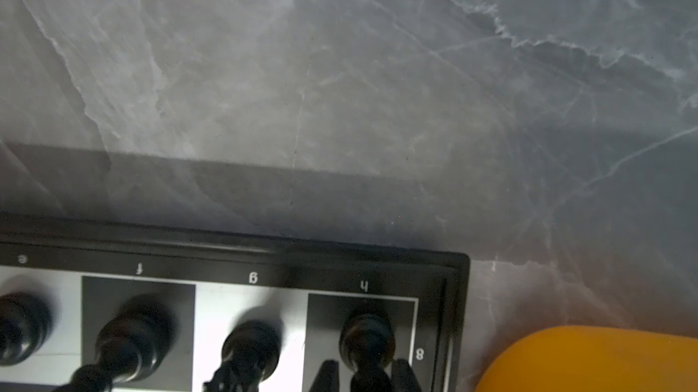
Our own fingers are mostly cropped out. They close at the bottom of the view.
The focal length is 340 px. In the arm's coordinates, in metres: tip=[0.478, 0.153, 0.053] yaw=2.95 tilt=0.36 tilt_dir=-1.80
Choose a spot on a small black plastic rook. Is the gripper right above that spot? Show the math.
Small black plastic rook: pixel (367, 341)
Spot straight below the gripper: (359, 377)
Error right in the picture ≈ 0.003 m
Error up in the picture ≈ 0.007 m
Picture right, in the arm's axes = (cos(yaw), sin(yaw)) = (cos(2.95), sin(2.95)) = (-0.982, 0.190)
Picture up, in the arm's axes = (-sin(yaw), cos(yaw)) = (-0.190, -0.982)
Move = error right × picture right + error up × picture up = 0.003 × (-0.982, 0.190) + 0.007 × (-0.190, -0.982) = (-0.004, -0.006) m
Target = tip + move = (0.478, 0.153) + (-0.004, -0.006) = (0.474, 0.147) m
Length of the move = √((-0.004)² + (-0.006)²) = 0.007 m
Lined up (within 0.02 m)? 0.007 < 0.02, so yes
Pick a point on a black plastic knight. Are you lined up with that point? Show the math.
Black plastic knight: pixel (244, 361)
Spot straight below the gripper: (359, 377)
Error right in the picture ≈ -0.033 m
Error up in the picture ≈ 0.005 m
Picture right, in the arm's axes = (cos(yaw), sin(yaw)) = (cos(2.95), sin(2.95)) = (-0.982, 0.190)
Picture up, in the arm's axes = (-sin(yaw), cos(yaw)) = (-0.190, -0.982)
Move = error right × picture right + error up × picture up = -0.033 × (-0.982, 0.190) + 0.005 × (-0.190, -0.982) = (0.031, -0.011) m
Target = tip + move = (0.478, 0.153) + (0.031, -0.011) = (0.509, 0.142) m
Length of the move = √(0.031² + (-0.011)²) = 0.033 m
Lined up (within 0.02 m)? 0.033 ≥ 0.02, so no
